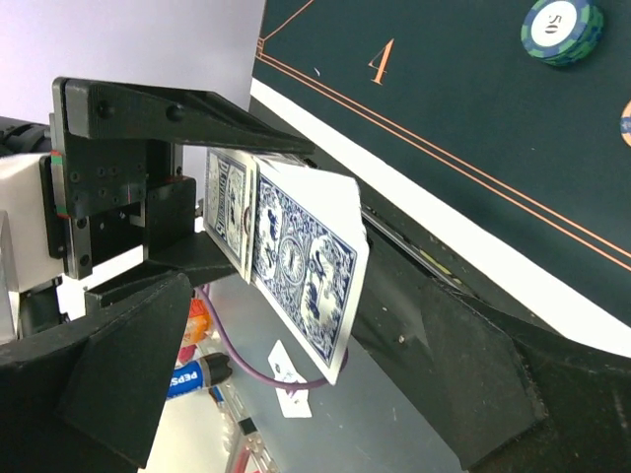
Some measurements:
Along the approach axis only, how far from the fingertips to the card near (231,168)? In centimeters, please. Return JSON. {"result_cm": 8.2}
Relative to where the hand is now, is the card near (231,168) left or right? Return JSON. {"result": "left"}
